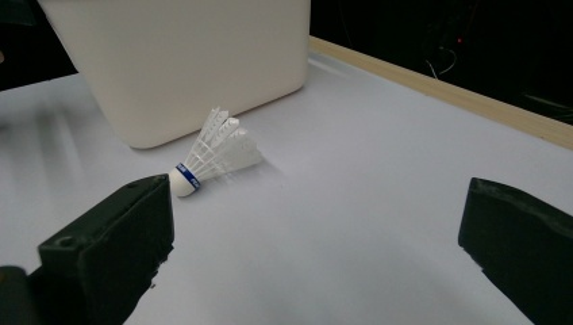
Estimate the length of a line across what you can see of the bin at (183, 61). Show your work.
True span ~ 23.8 cm
Opposite edges: (81, 74), (306, 74)
Apparent span = 306 - 81 = 225 px
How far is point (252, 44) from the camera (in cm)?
30.2
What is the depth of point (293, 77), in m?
0.366
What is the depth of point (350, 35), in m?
1.328
